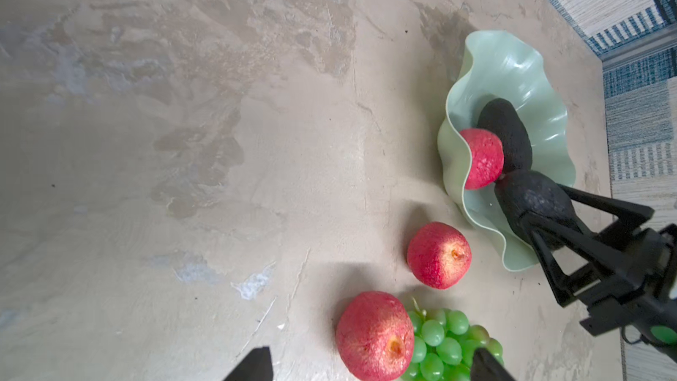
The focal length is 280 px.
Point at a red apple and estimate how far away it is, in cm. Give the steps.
Location: (375, 326)
Opposite edges: (335, 337), (413, 337)
Size in the image = 413 − 335 = 78 px
True size ≈ 5.5 cm
Depth = focal length × true size / size in the image = 280 × 5.5 / 78 = 19.7 cm
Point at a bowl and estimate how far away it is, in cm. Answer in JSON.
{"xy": [501, 67], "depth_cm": 31.7}
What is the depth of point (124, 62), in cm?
16.1
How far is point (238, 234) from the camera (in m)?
0.187
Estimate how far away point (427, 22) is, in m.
0.316
